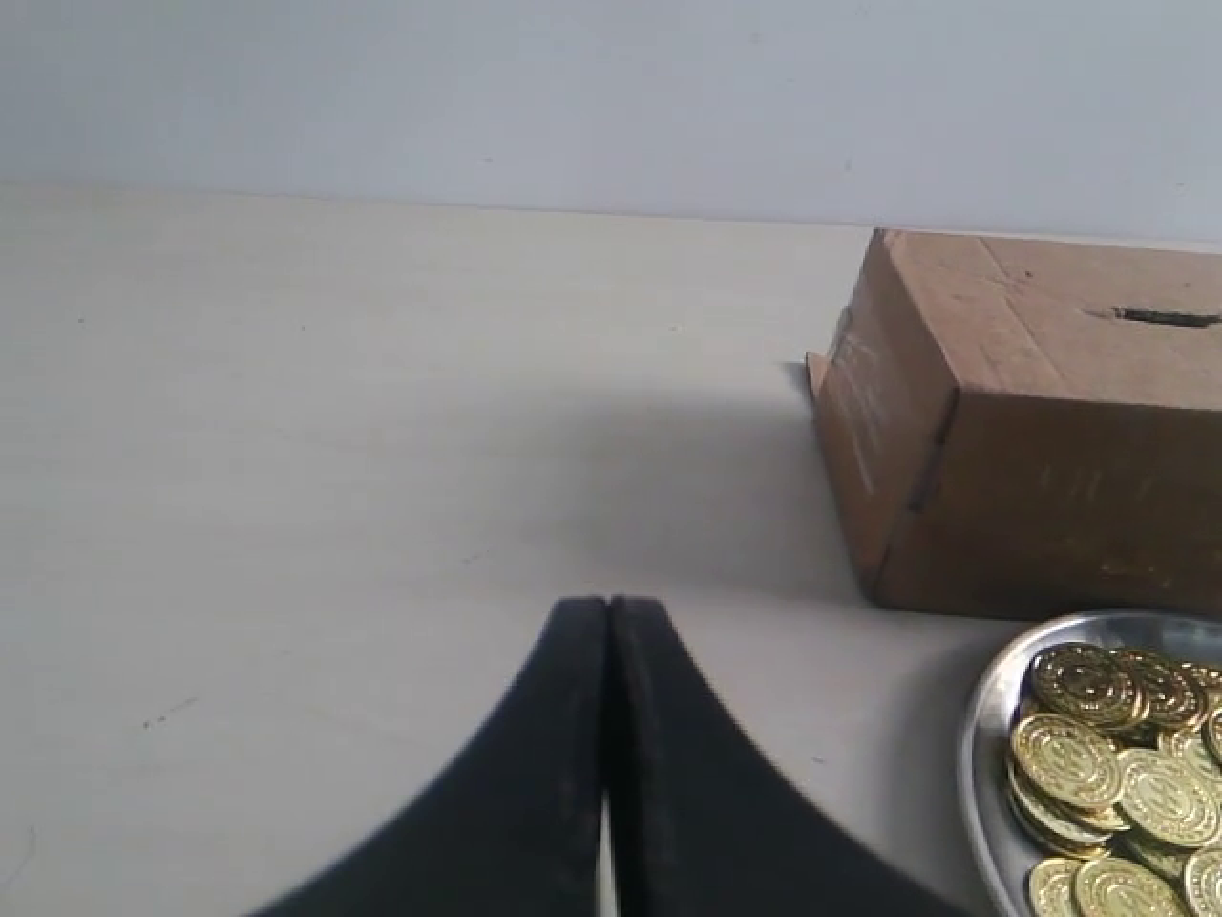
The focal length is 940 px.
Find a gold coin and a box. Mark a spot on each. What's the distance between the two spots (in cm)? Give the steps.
Gold coin: pixel (1062, 755), depth ~ 30.9 cm
Box: pixel (1020, 409), depth ~ 31.6 cm
Offset in the image plane ~ 11.3 cm
Depth offset = 31.6 - 30.9 = 0.7 cm
Straight-line distance = sqrt(offset in the image plane**2 + depth offset**2) = sqrt(11.3**2 + 0.7**2) = 11.3 cm
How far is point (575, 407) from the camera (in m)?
0.473
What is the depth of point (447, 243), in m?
0.619
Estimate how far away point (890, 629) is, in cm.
36.6
